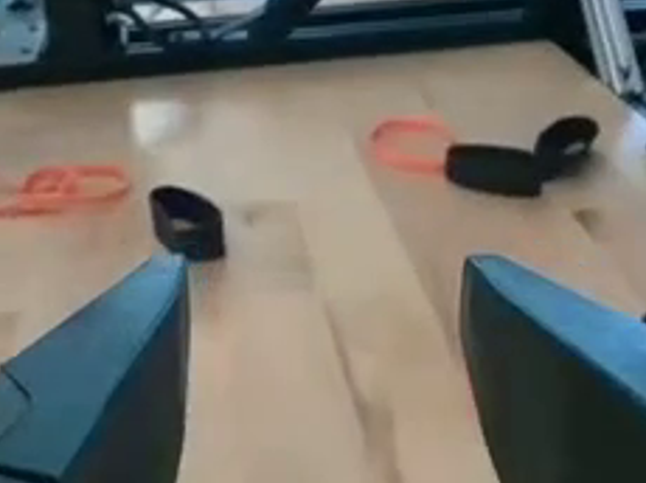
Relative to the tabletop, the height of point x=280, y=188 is 0.0 inches.
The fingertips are 7.4 inches off the tabletop.
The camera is 10.1 inches above the tabletop.
